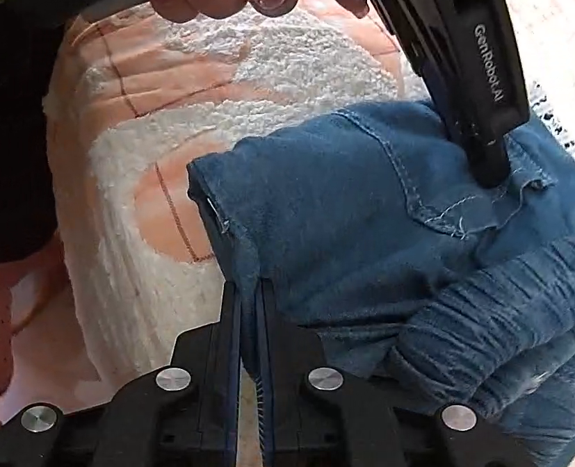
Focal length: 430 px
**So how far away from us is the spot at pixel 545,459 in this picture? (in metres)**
0.142 m

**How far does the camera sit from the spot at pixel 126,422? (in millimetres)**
66 mm

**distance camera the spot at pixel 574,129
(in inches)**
11.8 in

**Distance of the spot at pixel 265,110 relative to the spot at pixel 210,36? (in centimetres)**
6.0 cm

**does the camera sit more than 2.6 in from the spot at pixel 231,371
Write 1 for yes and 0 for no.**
1

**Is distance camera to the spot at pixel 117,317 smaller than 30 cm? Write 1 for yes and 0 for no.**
1

